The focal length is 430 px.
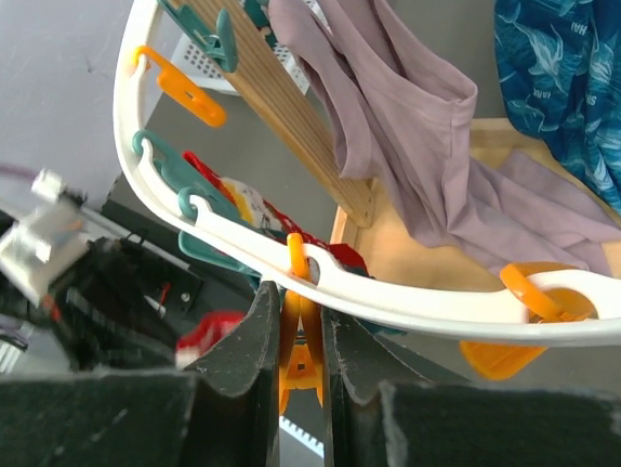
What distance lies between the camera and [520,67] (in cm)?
41.1

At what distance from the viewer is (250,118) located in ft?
2.46

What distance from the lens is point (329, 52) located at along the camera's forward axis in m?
0.31

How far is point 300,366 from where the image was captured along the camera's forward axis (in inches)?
5.03

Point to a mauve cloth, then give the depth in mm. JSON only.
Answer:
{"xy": [393, 100], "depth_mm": 358}

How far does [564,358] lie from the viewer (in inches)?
17.57

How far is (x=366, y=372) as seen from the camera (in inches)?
3.22

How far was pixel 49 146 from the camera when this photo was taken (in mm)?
806

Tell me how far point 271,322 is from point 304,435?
1.599 ft

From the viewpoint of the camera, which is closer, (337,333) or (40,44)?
(337,333)

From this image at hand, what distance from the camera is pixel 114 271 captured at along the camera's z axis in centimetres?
33.9

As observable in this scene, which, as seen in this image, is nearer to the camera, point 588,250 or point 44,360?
point 588,250

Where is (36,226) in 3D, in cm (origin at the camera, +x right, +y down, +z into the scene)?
(-18.1, -0.4, 28.0)

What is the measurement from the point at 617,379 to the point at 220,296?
0.52 metres

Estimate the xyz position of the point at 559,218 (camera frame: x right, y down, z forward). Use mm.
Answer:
(277, -17, 463)

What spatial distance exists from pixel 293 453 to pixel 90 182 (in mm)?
676

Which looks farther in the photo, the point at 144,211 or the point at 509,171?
the point at 144,211

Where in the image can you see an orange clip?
[303,351]

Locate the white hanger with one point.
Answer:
(425, 300)

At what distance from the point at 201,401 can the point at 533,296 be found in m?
0.08
